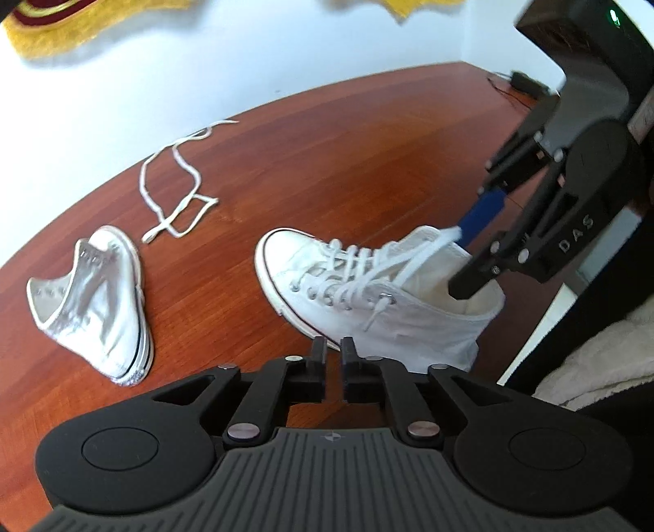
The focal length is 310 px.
Prompt: Point <532, 242> — depth? Tell me briefly.
Response: 123 millimetres.

Prompt: With point <289, 286> as zero, what's the depth of point <193, 227>? Tell me briefly.
Response: Around 110 millimetres, I think.

Prompt: Which is farther out, point <299, 294> or point <160, 403>? Tell me briefly.
Response: Point <299, 294>, I'd say.

Prompt: Taking depth into account, what's the distance between point <160, 403> and point <299, 294>? Tell me briefly.
Response: approx 216 millimetres

Prompt: Which one's further back, point <525, 39> or point <256, 222>? Tell me briefly.
Response: Point <525, 39>, I'd say.

